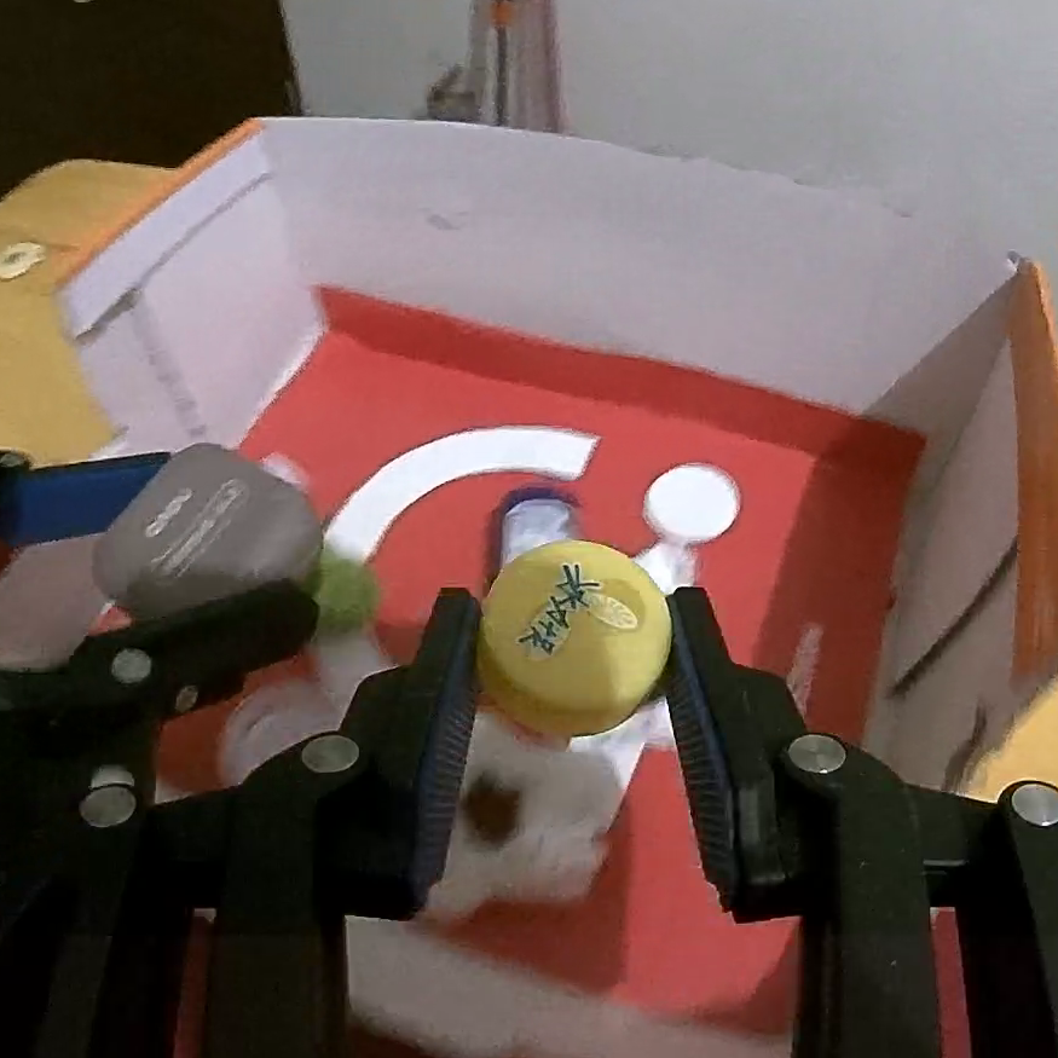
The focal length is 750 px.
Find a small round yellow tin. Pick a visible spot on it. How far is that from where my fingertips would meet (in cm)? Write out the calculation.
Where the fingertips would meet: at (573, 627), depth: about 12.9 cm
Small round yellow tin: at (576, 636), depth: about 11.4 cm
Ahead = object depth - fingertip depth = 11.4 - 12.9 = -1.5 cm
Right of the fingertips: about 0.0 cm
Down from the fingertips: about -0.3 cm
Total distance = sqrt(ahead^2 + right^2 + down^2) = sqrt((-1.5)^2 + 0.0^2 + (-0.3)^2) = 1.5 cm
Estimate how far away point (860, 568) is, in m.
0.237
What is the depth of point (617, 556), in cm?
12.1
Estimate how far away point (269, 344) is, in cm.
28.9
